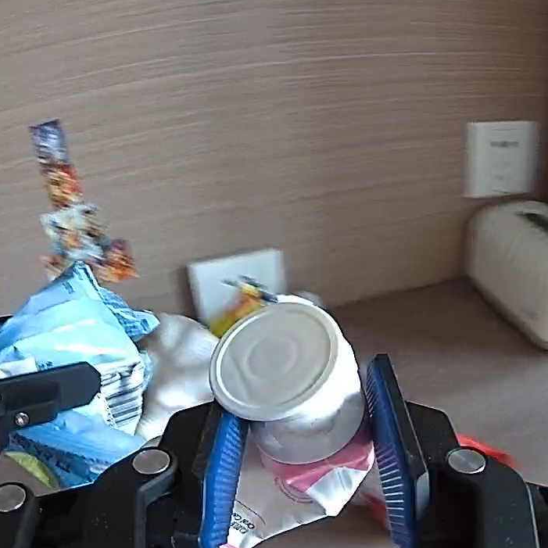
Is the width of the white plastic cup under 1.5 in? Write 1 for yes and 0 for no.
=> 1
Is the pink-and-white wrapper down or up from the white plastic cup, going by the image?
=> Down.
